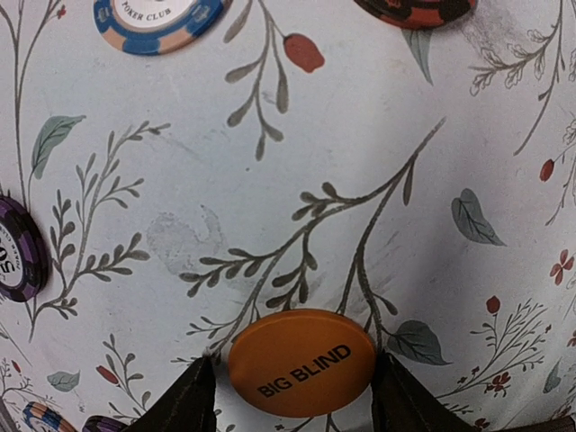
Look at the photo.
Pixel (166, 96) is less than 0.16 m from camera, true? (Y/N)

Y

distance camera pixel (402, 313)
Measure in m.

I'd estimate 0.088 m.

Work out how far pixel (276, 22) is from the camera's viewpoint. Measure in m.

Pixel (276, 22) sits about 0.065 m away.

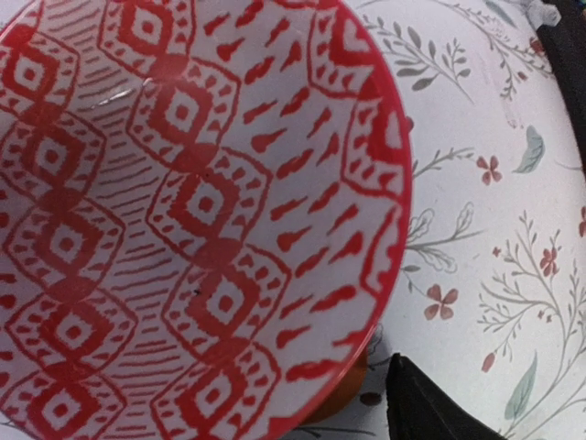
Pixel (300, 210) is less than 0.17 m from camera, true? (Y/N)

Y

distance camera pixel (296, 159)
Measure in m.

I'd estimate 0.074 m.

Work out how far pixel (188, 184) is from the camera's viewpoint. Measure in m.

Pixel (188, 184) sits about 0.091 m away.

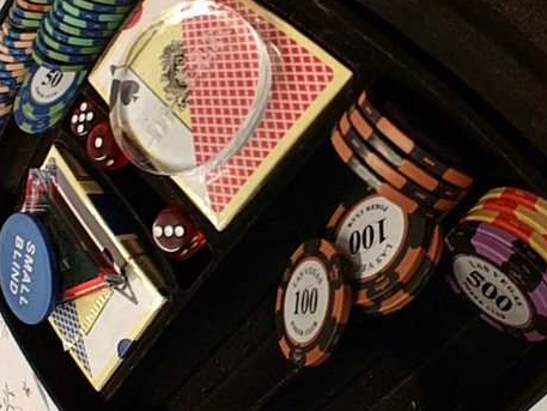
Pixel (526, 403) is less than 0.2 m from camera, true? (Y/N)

Y

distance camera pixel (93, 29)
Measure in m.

I'd estimate 0.149 m.

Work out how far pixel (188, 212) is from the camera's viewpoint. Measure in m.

Pixel (188, 212) sits about 0.142 m away.

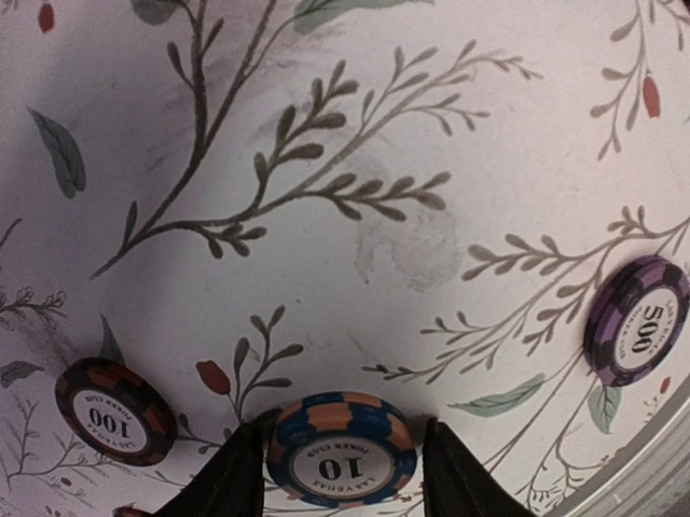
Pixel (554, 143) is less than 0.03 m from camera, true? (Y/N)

N

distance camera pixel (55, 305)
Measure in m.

I'd estimate 0.080 m.

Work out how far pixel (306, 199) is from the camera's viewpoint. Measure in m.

Pixel (306, 199) sits about 0.072 m away.

